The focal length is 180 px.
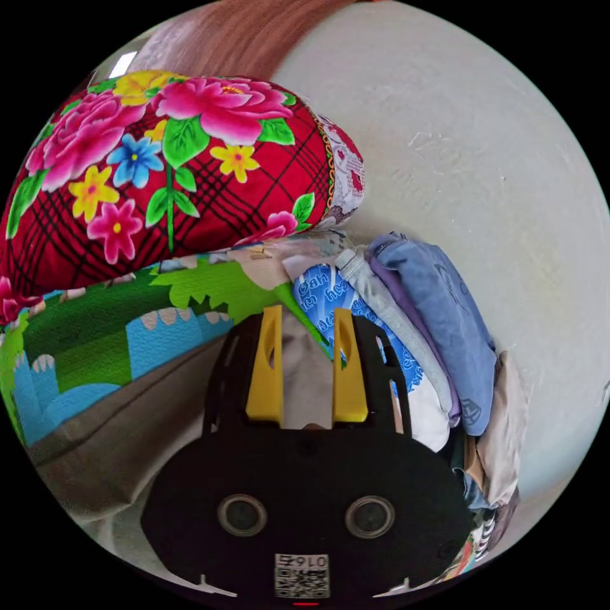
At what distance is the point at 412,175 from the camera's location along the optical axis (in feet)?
1.32

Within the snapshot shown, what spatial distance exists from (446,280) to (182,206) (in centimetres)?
47.0

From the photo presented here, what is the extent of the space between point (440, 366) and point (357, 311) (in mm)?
176

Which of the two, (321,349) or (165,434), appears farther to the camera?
(321,349)

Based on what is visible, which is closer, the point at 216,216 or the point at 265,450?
the point at 265,450

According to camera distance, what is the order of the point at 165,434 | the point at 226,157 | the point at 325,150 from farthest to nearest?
the point at 325,150
the point at 226,157
the point at 165,434

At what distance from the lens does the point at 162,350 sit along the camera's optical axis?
0.551 feet

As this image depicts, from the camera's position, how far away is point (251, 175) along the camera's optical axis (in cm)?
24.2

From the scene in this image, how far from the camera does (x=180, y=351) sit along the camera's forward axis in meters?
0.18

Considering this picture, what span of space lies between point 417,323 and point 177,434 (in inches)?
13.73

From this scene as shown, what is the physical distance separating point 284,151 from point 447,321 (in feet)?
1.35

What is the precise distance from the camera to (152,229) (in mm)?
168

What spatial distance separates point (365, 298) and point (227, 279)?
0.718 ft

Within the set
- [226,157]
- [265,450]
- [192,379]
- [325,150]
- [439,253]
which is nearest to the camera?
[265,450]

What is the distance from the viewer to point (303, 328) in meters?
0.29

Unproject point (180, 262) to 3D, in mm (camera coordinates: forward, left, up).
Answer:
(242, 199, 74)

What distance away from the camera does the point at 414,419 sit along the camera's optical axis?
0.24m

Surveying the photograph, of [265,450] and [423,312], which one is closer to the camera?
[265,450]

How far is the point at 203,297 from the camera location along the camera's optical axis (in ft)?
0.77

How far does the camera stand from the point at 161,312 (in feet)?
0.62

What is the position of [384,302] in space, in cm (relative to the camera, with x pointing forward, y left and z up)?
(25.5, -12.0, 1.1)

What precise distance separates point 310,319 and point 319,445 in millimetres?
235

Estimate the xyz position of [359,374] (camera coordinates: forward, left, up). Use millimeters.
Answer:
(73, -24, -28)
